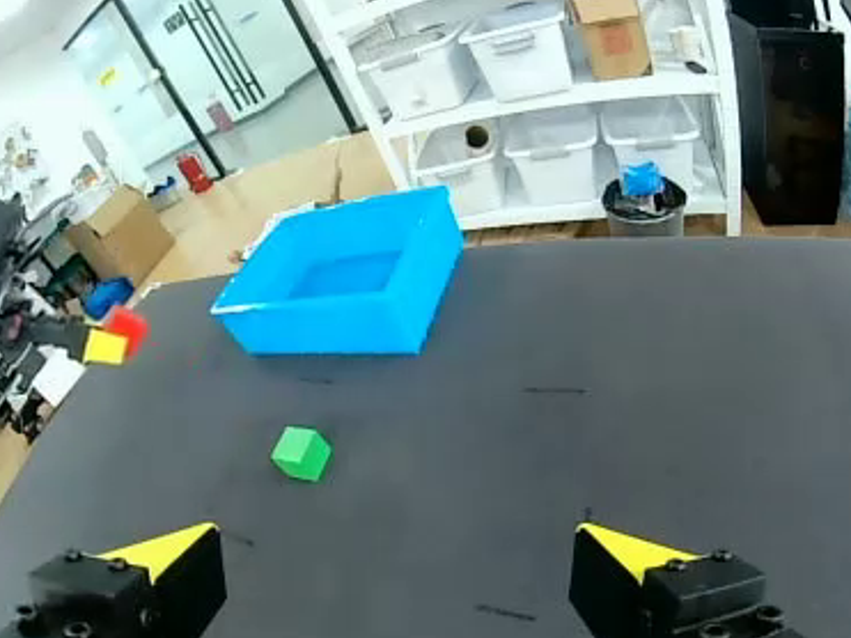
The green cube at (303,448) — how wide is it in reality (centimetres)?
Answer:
About 4.3 cm.
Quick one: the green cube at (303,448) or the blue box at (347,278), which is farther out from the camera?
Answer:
The blue box.
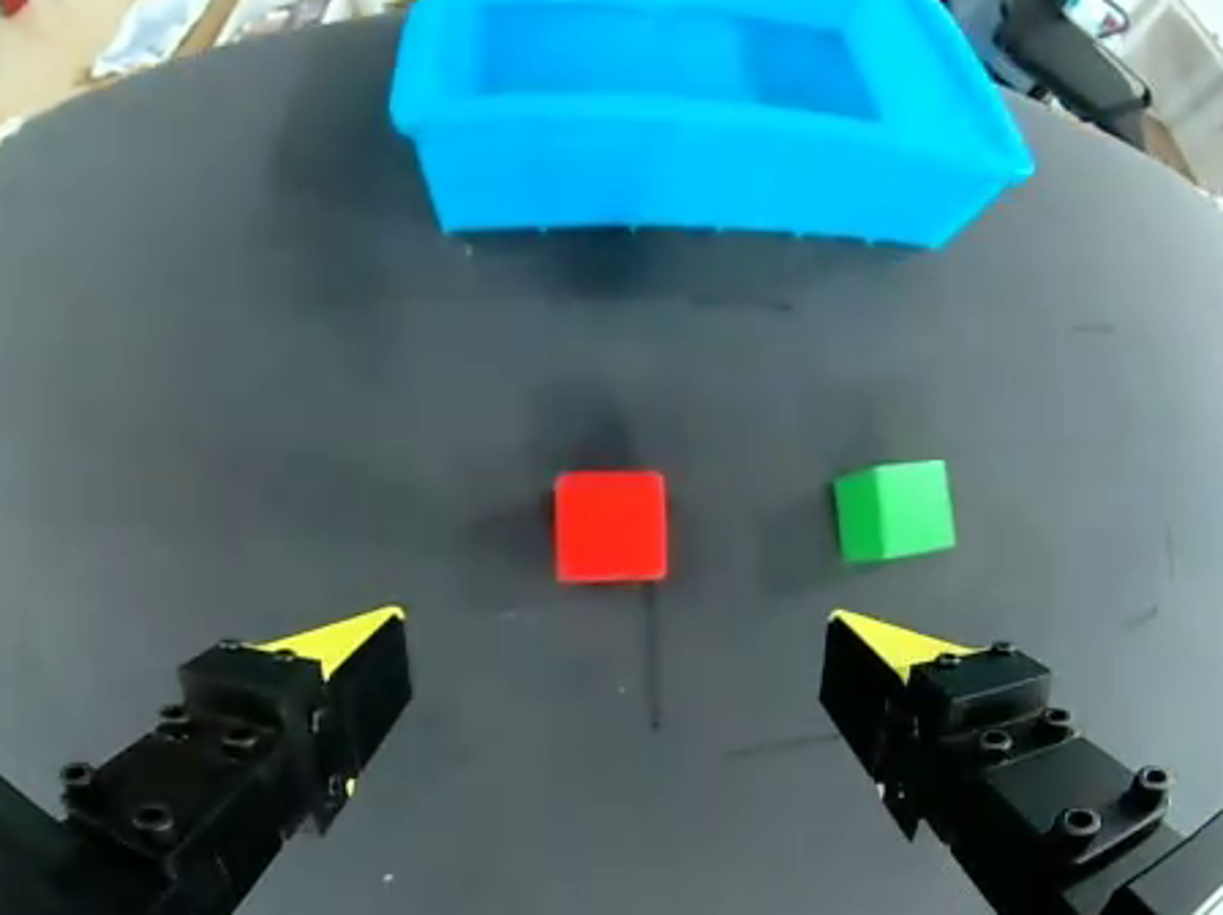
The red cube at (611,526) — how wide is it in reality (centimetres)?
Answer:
About 3.1 cm.
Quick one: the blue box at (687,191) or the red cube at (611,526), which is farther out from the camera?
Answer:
The blue box.
